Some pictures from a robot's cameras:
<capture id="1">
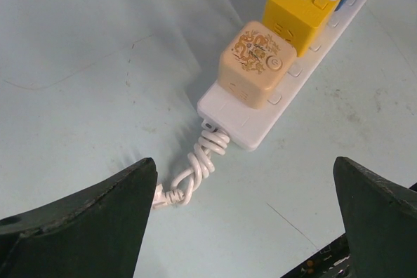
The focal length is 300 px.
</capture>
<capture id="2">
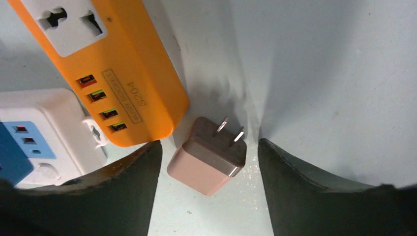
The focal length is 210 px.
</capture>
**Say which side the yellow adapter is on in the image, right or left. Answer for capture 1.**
Right

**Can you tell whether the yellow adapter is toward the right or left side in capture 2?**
Left

